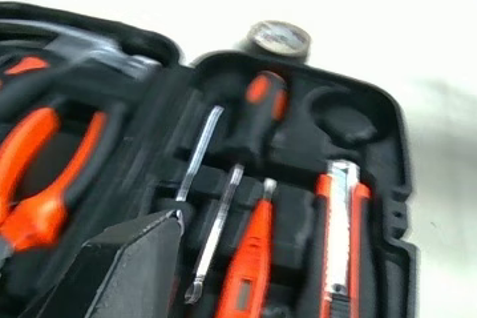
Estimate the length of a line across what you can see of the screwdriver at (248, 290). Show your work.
Real size ≈ 1.9 cm
Edge pixels: (223, 284), (265, 294)
Size in pixels = √((265 - 223)² + (294 - 284)²) = 43 px
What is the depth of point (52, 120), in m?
0.270
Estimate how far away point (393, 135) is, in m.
0.337
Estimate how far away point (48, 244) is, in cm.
22.3
